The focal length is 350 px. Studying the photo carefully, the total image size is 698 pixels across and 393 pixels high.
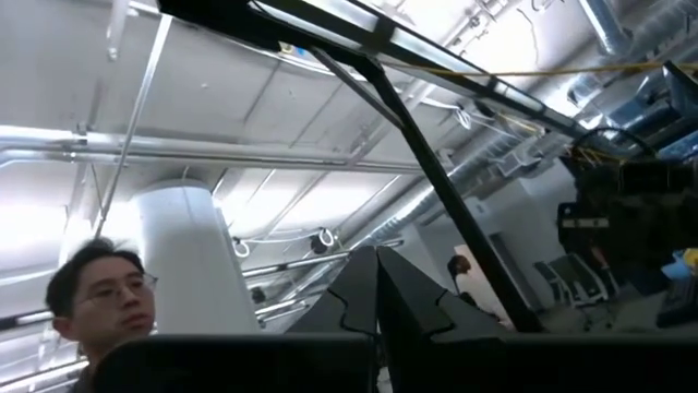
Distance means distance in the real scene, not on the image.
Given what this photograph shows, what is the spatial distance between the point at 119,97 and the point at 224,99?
0.66m

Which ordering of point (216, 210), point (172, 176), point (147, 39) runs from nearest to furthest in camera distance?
point (147, 39) → point (172, 176) → point (216, 210)

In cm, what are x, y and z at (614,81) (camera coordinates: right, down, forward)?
(276.5, -120.5, 361.1)

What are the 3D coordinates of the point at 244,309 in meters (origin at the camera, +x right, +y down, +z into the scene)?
(-0.790, 0.867, 2.766)

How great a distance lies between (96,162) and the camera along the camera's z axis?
85.01 inches

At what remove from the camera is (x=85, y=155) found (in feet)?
6.87

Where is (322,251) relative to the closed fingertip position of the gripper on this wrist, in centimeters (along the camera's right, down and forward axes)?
(-32.5, 68.6, 460.9)

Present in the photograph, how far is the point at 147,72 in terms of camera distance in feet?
5.15

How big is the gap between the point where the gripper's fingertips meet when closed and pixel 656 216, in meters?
0.42

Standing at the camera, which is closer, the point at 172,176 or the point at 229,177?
the point at 172,176

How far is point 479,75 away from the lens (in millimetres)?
2045

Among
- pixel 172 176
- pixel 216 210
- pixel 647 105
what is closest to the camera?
pixel 172 176

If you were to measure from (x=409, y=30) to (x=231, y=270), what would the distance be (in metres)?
2.23

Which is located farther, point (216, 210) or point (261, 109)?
point (216, 210)

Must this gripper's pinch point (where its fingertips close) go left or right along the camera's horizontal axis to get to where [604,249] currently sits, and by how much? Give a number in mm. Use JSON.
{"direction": "right", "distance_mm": 291}

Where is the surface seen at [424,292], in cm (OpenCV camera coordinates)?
(1.7, 2.0, 7.5)

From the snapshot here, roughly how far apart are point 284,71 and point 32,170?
1774 millimetres

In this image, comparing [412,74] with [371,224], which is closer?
[412,74]

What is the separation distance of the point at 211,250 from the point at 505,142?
11.310ft

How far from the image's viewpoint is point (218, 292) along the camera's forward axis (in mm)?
2688

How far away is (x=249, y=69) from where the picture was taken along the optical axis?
7.807ft

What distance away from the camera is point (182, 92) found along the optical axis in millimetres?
2306

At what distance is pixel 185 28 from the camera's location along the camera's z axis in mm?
1987

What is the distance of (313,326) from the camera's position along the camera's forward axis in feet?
0.20

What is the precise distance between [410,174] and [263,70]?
7.114 ft

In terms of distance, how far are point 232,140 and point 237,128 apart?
12.7cm

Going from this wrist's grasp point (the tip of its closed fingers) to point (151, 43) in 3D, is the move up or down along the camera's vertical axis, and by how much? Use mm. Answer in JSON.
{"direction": "up", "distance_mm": 832}
